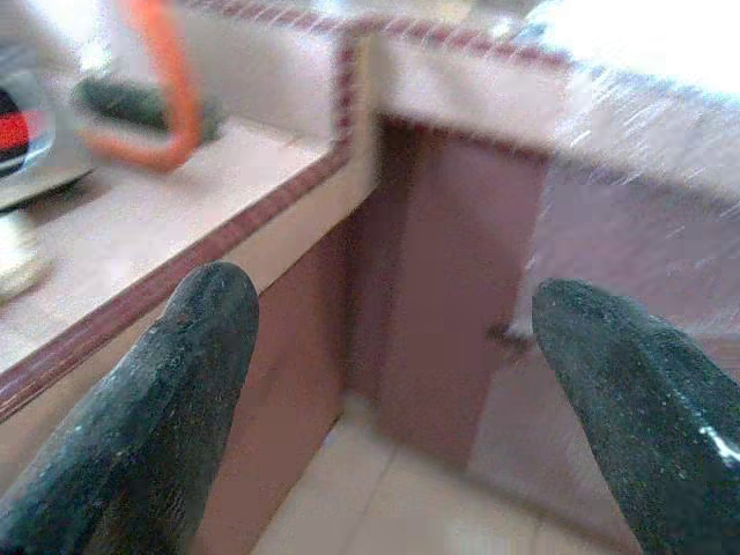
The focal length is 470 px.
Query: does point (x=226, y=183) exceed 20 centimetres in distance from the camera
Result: yes
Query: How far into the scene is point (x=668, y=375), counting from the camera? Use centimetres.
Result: ~6.5 centimetres
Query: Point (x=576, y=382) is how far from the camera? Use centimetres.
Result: ~8.7 centimetres
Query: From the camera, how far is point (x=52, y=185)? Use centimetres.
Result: ~31.6 centimetres
